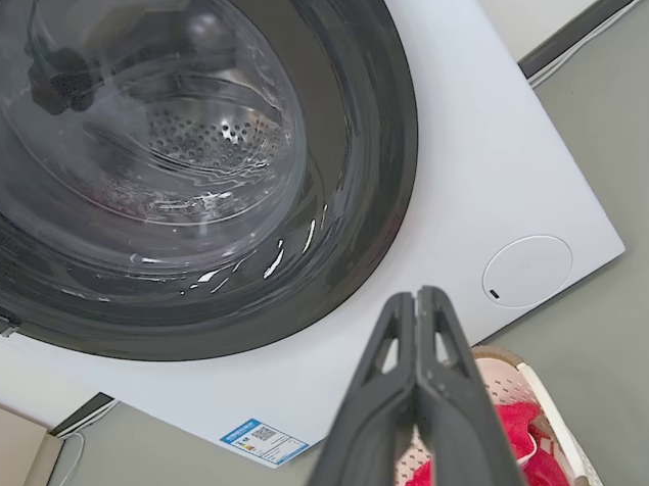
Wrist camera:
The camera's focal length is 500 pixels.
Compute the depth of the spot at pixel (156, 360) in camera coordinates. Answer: 0.595 metres from the camera.
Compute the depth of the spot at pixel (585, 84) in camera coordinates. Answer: 0.791 metres from the camera.
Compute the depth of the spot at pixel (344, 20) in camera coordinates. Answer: 0.370 metres from the camera.
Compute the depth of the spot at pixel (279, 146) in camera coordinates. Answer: 0.488 metres from the camera.
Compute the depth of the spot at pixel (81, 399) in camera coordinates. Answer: 1.538 metres from the camera.
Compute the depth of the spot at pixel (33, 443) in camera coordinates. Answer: 1.505 metres from the camera.
